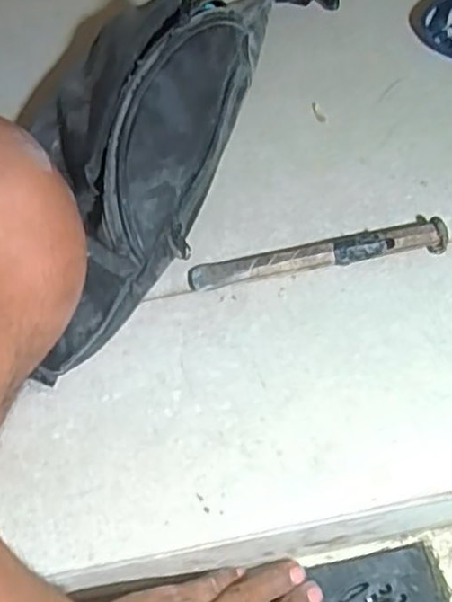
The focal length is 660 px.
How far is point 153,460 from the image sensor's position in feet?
1.402

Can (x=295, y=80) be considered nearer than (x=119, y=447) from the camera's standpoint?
No

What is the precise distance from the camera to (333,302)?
480mm

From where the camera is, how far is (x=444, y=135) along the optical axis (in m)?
0.552

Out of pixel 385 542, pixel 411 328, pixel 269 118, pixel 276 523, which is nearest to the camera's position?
pixel 276 523

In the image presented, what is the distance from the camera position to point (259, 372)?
0.454 m

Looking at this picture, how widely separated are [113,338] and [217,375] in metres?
0.078

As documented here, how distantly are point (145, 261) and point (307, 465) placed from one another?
17.2 cm

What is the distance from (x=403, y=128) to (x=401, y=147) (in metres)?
0.023

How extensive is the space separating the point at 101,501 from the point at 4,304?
5.76 inches

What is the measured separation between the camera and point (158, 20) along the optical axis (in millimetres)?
498

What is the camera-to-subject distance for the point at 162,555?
407mm

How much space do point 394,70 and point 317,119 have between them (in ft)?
0.322

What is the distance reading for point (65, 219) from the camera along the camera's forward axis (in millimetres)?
364

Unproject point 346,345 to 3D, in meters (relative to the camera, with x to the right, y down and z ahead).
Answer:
(0.082, 0.029, 0.461)

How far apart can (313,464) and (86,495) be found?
14.0 cm

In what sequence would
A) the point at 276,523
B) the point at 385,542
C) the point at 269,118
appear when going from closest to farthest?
the point at 276,523 → the point at 385,542 → the point at 269,118

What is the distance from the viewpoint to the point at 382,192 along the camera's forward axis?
52.5 centimetres

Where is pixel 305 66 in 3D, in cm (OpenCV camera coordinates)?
(7.4, -22.0, 60.6)

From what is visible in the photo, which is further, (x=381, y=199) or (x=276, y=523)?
(x=381, y=199)

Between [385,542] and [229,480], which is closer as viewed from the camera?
[229,480]

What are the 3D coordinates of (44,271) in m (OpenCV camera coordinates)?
(-0.099, -0.016, 0.360)

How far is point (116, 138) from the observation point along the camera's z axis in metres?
0.454
